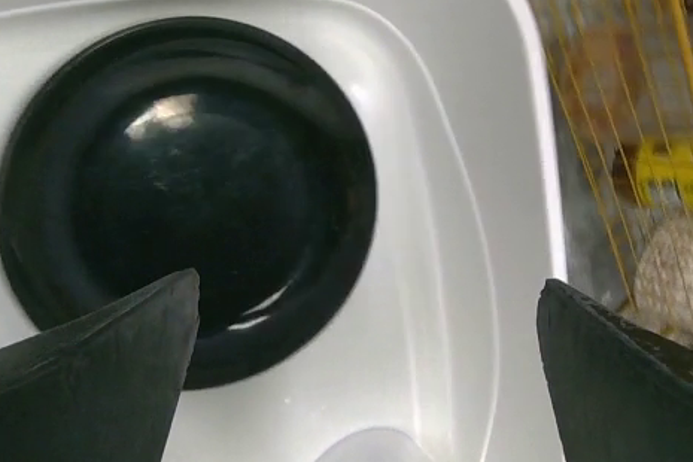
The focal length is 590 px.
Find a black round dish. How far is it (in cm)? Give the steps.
Position in the image: (191, 140)
Opposite edges: (17, 124), (362, 265)
Size in pixels = √((362 − 17)² + (265 − 124)²) = 373 px
True size ≈ 14.6 cm
Depth = focal length × true size / size in pixels = 590 × 14.6 / 373 = 23.1 cm
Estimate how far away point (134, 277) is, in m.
0.226
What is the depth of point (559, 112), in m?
0.332
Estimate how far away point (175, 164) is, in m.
0.227
